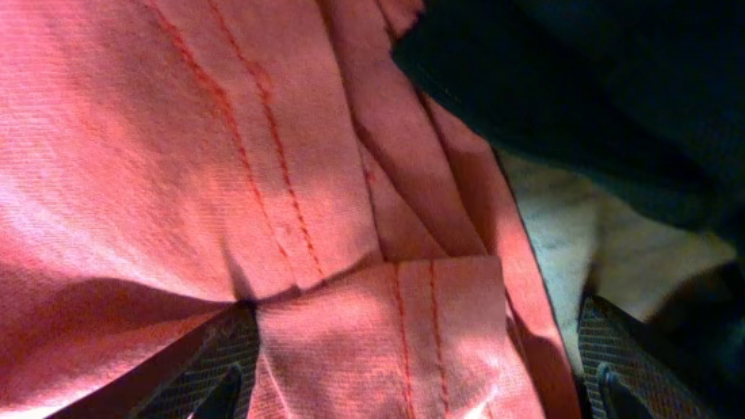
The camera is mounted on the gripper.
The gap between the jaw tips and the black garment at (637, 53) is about 7 cm.
